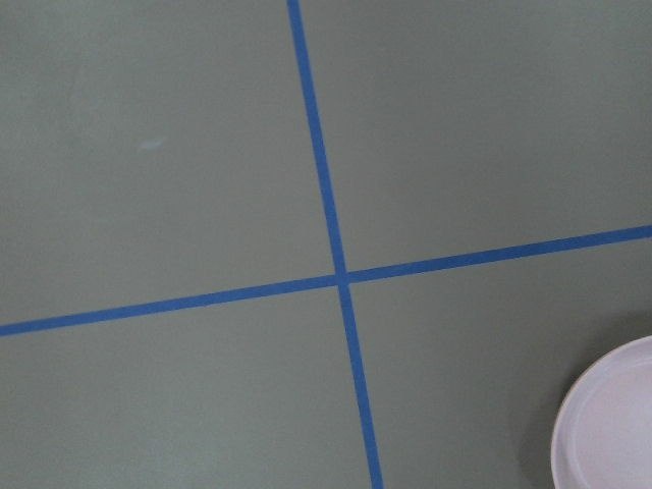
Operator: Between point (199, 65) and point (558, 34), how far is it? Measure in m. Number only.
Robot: 0.303
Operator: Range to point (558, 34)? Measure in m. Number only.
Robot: 0.389
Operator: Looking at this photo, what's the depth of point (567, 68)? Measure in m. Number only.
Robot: 0.390
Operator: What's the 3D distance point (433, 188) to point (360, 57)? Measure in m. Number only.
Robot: 0.127
